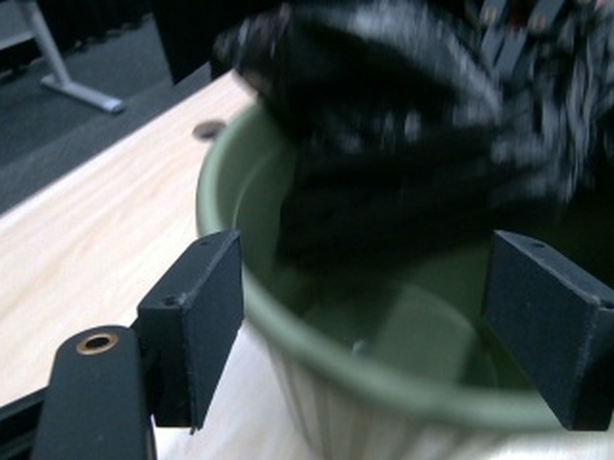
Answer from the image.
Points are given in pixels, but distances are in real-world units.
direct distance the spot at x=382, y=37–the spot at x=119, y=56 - 241.0cm.
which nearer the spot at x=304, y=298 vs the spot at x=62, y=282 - The spot at x=304, y=298.
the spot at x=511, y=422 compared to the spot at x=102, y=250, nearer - The spot at x=511, y=422.
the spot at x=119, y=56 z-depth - 220.1cm.
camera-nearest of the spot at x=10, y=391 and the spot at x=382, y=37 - The spot at x=382, y=37.
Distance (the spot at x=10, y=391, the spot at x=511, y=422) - 36.2cm.
